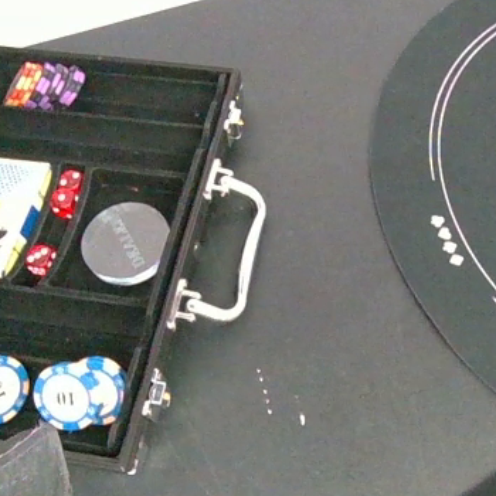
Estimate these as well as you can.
<question>Is the horizontal gap from the silver disc seen at column 122, row 243 to the left edge bigger than half the image width?</question>
<answer>No.</answer>
<question>Suppose a sheet of paper hides the photo's right half. Would most of the black case seen at column 150, row 129 be hidden?</question>
<answer>No.</answer>
<question>With x increasing rightward, is the step dx from the image centre to the silver disc seen at column 122, row 243 positive?</question>
<answer>No.</answer>
